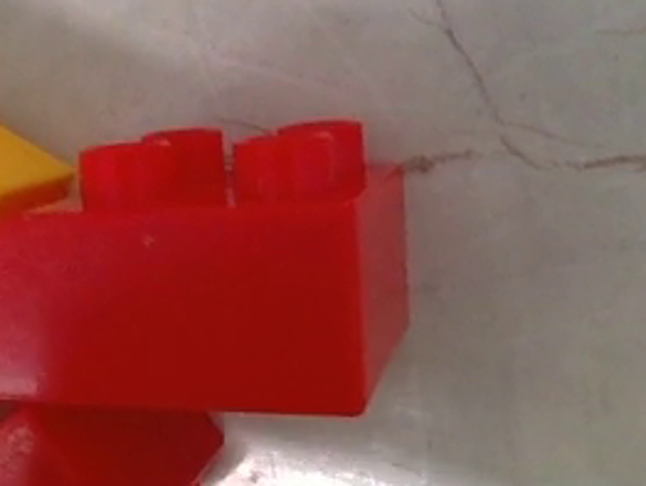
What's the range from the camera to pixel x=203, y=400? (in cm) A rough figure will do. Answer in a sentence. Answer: Pixel x=203, y=400 sits about 9 centimetres away.
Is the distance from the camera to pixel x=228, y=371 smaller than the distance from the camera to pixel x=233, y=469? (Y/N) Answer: Y
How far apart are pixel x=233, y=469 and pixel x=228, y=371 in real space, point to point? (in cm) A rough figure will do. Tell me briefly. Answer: Roughly 4 centimetres in a straight line.
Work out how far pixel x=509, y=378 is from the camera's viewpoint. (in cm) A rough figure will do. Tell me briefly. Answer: Estimated at 11 centimetres.
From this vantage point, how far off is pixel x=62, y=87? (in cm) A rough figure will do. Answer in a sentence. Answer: That's 12 centimetres.
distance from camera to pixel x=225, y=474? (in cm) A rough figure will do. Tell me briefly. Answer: About 13 centimetres.
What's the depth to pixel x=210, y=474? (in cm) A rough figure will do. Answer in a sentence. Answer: I'd say 13 centimetres.
